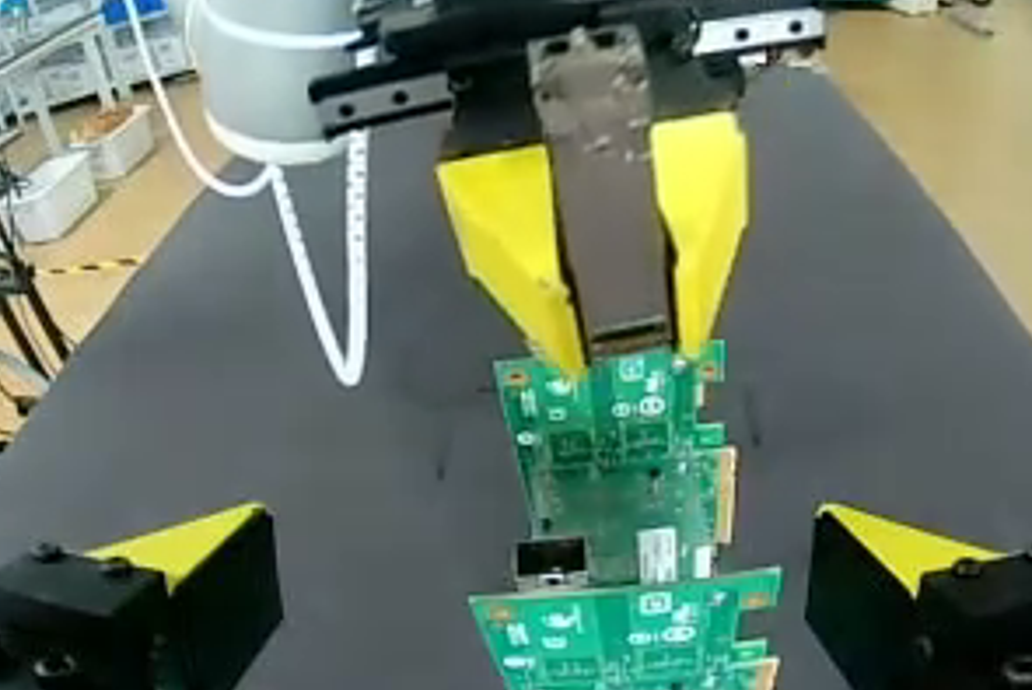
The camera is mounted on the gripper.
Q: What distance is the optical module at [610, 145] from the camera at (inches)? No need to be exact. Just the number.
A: 4
